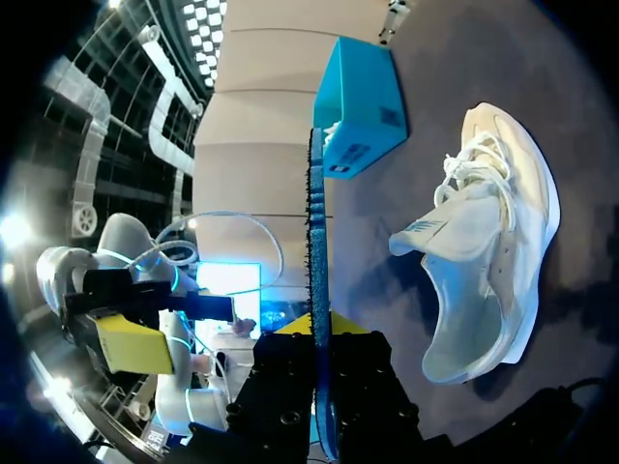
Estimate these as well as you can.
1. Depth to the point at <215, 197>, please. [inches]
about 67.4 inches
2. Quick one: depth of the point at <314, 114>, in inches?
about 26.2 inches
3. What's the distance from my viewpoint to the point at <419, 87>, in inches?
about 11.1 inches
